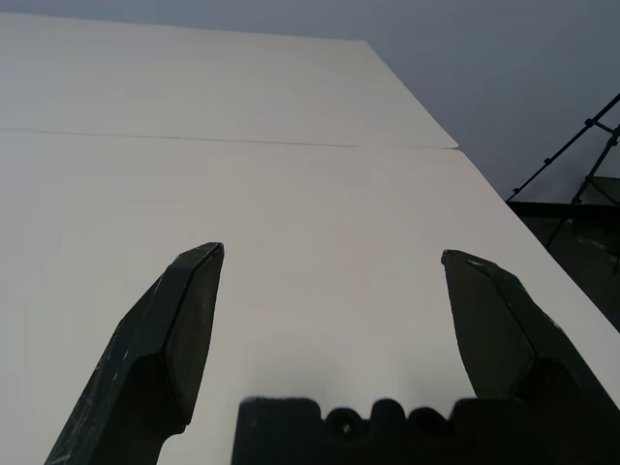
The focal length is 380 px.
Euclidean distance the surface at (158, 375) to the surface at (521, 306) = 0.080 metres
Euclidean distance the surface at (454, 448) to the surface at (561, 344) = 0.036 metres
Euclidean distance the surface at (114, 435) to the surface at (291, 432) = 0.030 metres
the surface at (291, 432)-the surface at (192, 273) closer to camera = the surface at (291, 432)
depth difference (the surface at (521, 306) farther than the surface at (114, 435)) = 0.024 metres
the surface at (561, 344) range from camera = 0.076 metres
